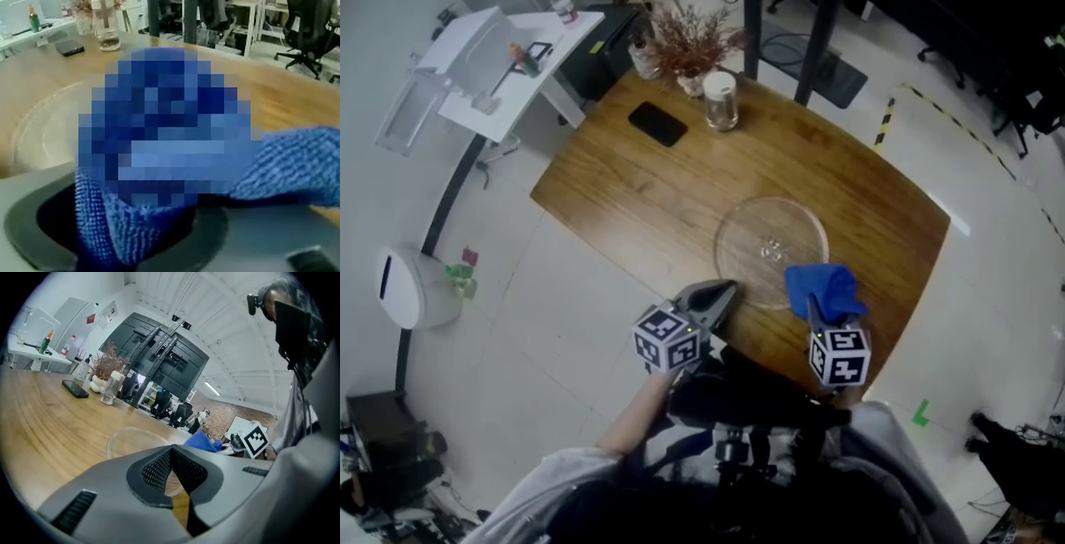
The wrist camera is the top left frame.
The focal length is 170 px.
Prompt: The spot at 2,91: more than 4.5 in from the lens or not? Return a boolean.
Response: True

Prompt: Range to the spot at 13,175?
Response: Approximately 6.4 in.

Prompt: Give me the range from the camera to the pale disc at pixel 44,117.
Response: Approximately 8.9 in.

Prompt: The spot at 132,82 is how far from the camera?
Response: Approximately 3.5 in.

